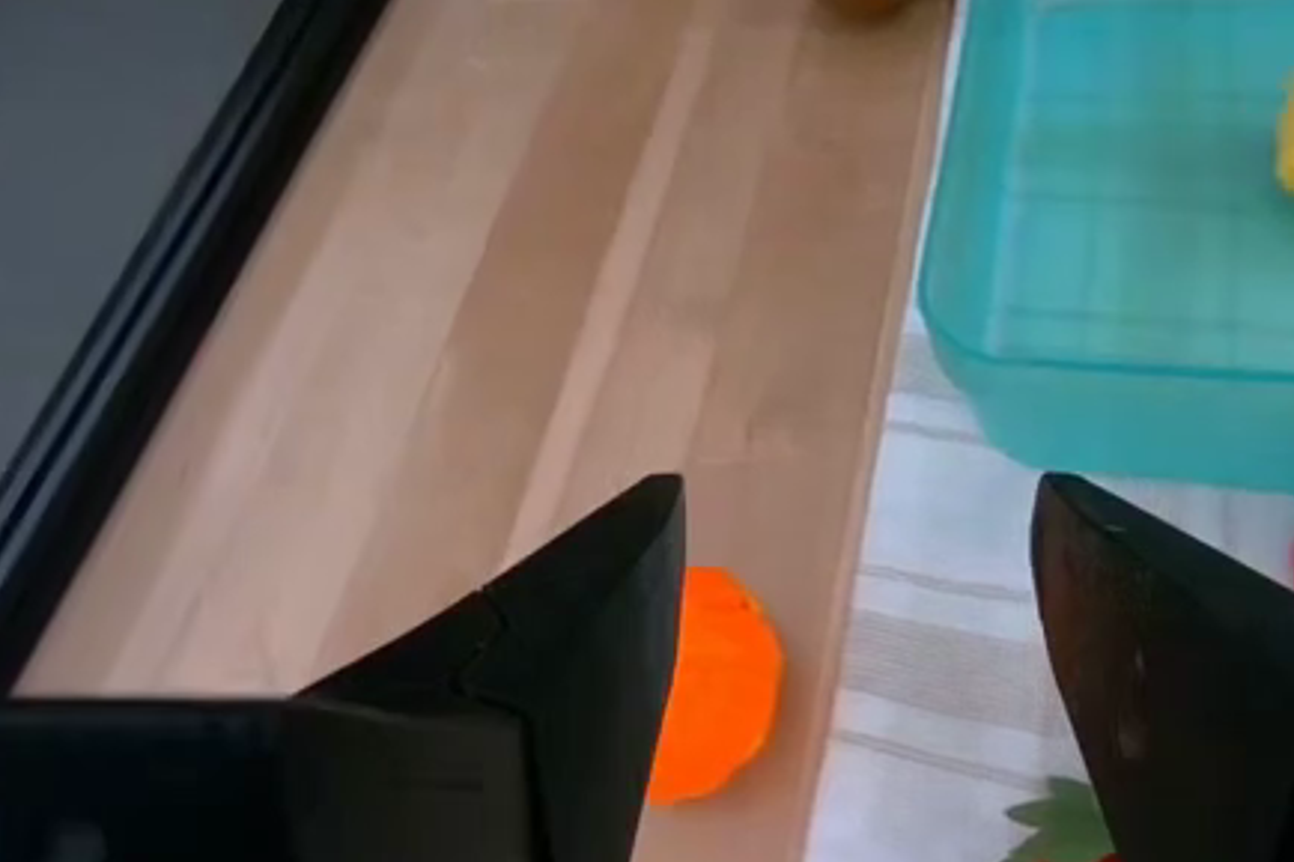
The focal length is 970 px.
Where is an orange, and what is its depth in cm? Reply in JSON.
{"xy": [714, 681], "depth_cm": 20.3}
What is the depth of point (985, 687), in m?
0.22
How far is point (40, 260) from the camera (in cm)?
181.7
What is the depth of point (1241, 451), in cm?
20.1
